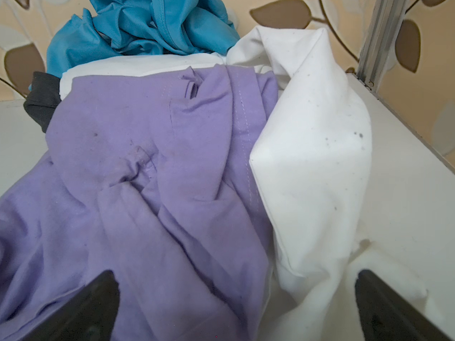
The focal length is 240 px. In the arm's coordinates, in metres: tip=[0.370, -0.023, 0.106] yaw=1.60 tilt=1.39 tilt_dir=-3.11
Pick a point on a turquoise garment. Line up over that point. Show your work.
Turquoise garment: at (161, 13)
Where the gripper would land: (234, 326)
Gap right in the picture ~ -0.082 m
Gap up in the picture ~ 0.277 m
Picture right, in the arm's axes = (cos(yaw), sin(yaw)) = (cos(1.60), sin(1.60)) = (-0.029, 1.000)
Picture up, in the arm's axes = (-sin(yaw), cos(yaw)) = (-1.000, -0.029)
Move = gap right * picture right + gap up * picture up = -0.082 * (-0.029, 1.000) + 0.277 * (-1.000, -0.029) = (-0.275, -0.090) m
Target = tip + move = (0.370, -0.023) + (-0.275, -0.090) = (0.095, -0.113) m
Distance to move = sqrt((-0.275)**2 + (-0.090)**2) = 0.289 m
Lined up before moving (within 0.02 m)? 0.289 >= 0.02, so no
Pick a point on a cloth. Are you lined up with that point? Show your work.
Cloth: at (41, 102)
Where the gripper would land: (234, 326)
Gap right in the picture ~ -0.210 m
Gap up in the picture ~ 0.197 m
Picture right, in the arm's axes = (cos(yaw), sin(yaw)) = (cos(1.60), sin(1.60)) = (-0.029, 1.000)
Picture up, in the arm's axes = (-sin(yaw), cos(yaw)) = (-1.000, -0.029)
Move = gap right * picture right + gap up * picture up = -0.210 * (-0.029, 1.000) + 0.197 * (-1.000, -0.029) = (-0.191, -0.216) m
Target = tip + move = (0.370, -0.023) + (-0.191, -0.216) = (0.179, -0.239) m
Distance to move = sqrt((-0.191)**2 + (-0.216)**2) = 0.288 m
Lined up (within 0.02 m)? 0.288 >= 0.02, so no
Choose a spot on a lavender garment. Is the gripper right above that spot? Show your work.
Lavender garment: at (137, 199)
Where the gripper would land: (234, 326)
Gap right in the picture ~ -0.061 m
Gap up in the picture ~ 0.060 m
Picture right, in the arm's axes = (cos(yaw), sin(yaw)) = (cos(1.60), sin(1.60)) = (-0.029, 1.000)
Picture up, in the arm's axes = (-sin(yaw), cos(yaw)) = (-1.000, -0.029)
Move = gap right * picture right + gap up * picture up = -0.061 * (-0.029, 1.000) + 0.060 * (-1.000, -0.029) = (-0.058, -0.063) m
Target = tip + move = (0.370, -0.023) + (-0.058, -0.063) = (0.312, -0.086) m
Distance to move = sqrt((-0.058)**2 + (-0.063)**2) = 0.086 m
Lined up (within 0.02 m)? 0.086 >= 0.02, so no
